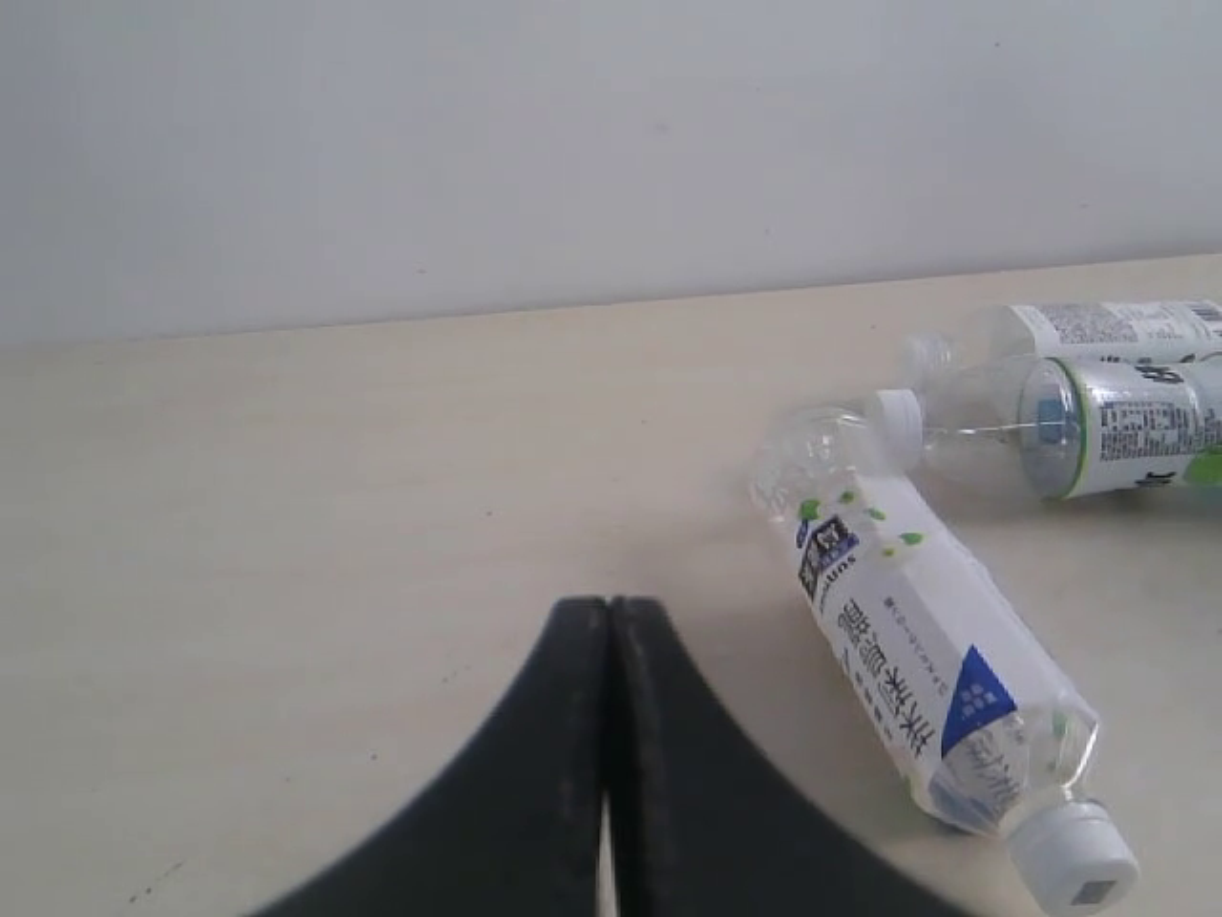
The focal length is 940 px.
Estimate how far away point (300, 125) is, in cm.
59.3
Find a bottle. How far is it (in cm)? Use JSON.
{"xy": [986, 730], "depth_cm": 29.7}
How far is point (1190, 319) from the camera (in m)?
0.501
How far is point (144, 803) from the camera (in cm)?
33.3
